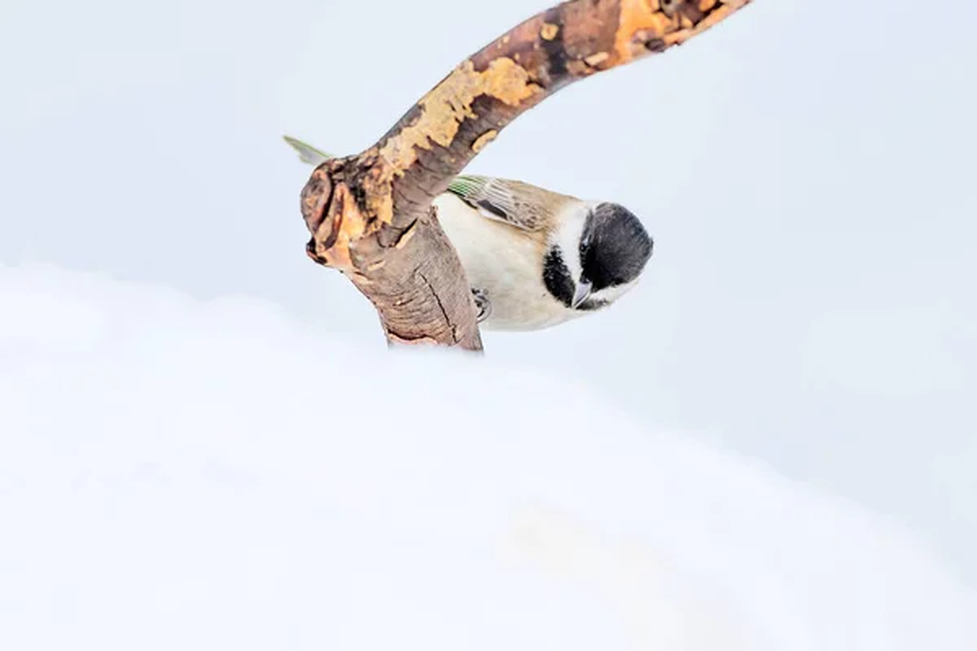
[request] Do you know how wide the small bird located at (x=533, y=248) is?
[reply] About 4.4 centimetres
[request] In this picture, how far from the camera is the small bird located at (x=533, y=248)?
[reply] About 58.1 centimetres
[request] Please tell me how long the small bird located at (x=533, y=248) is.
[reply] About 11.6 centimetres
